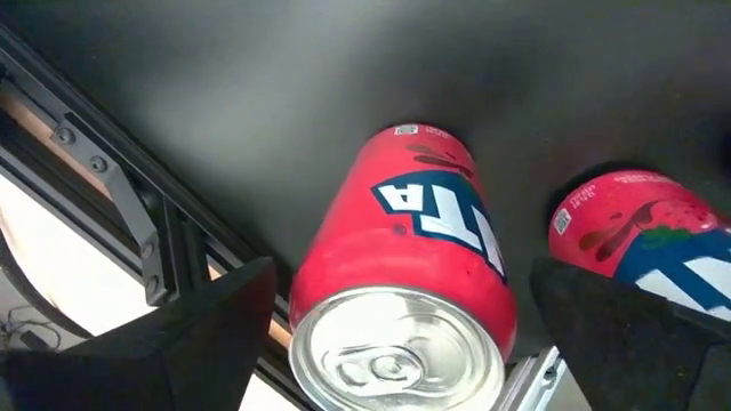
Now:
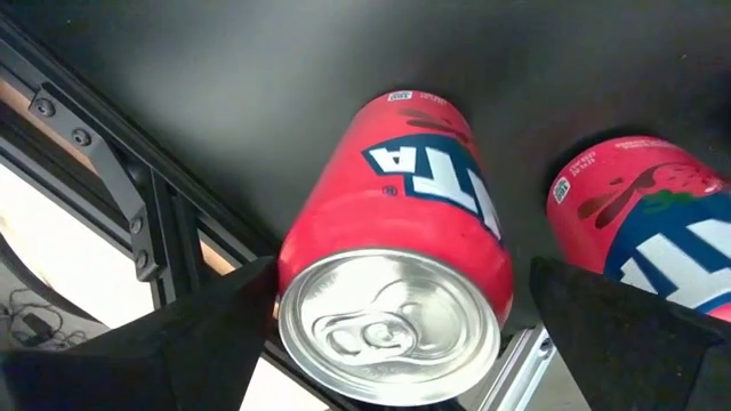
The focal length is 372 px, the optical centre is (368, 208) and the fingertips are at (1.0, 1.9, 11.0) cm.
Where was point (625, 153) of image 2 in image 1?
[624, 187]
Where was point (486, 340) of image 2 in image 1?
[490, 373]
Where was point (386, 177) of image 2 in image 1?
[395, 215]
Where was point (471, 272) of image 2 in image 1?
[475, 308]
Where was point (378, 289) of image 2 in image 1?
[386, 323]
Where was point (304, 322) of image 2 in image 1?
[314, 354]
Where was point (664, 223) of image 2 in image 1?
[662, 258]
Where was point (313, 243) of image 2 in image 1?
[325, 280]
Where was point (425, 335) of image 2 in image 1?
[431, 368]
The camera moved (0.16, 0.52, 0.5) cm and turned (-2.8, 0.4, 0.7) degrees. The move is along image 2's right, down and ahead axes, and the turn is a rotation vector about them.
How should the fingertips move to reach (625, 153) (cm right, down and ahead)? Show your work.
In image 1: (624, 187)
Lens distortion: small
Corrected for the turn = (624, 187) rotated by (2.8, -0.4, -0.7) degrees = (621, 166)
Parallax in y = 166 - 153 = 13 px
Pixels from centre = 166 - 208 = -42 px
Depth = (focal length * move down - pixels from centre * move ahead) / parallax = (372 * 0.52 - (-42) * 0.5) / 13 = (193.44 - (-21)) / 13 = 214.44 / 13 = 16.5 cm
Right of the camera ≈ 11.6 cm
Down from the camera ≈ -2.5 cm
From the fingertips = (right, down, depth) - fingertips = (11.6, -2.5, 16.5) - (1.0, 1.9, 11.0) = (10.6, -4.4, 5.5) cm
Is that point where the fingertips would close? no
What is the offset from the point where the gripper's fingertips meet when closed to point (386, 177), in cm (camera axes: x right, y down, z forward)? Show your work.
In image 1: (395, 215)
Lens distortion: small
Corrected for the turn = (395, 215) rotated by (2.8, -0.4, -0.7) degrees = (392, 197)
Parallax in y = 197 - 177 = 20 px
Pixels from centre = 197 - 208 = -11 px
Depth = (focal length * move down - pixels from centre * move ahead) / parallax = (372 * 0.52 - (-11) * 0.5) / 20 = (193.44 - (-5.5)) / 20 = 198.94 / 20 = 9.9 cm
Right of the camera = (x - centre x) * depth / focal length = (386 - 368) * 9.9 / 372 = 0.5 cm
Down from the camera = (y - centre y) * depth / focal length = (177 - 208) * 9.9 / 372 = -0.8 cm
From the fingertips = (right, down, depth) - fingertips = (0.5, -0.8, 9.9) - (1.0, 1.9, 11.0) = (-0.5, -2.7, -1.1) cm
Is that point where the fingertips would close? no
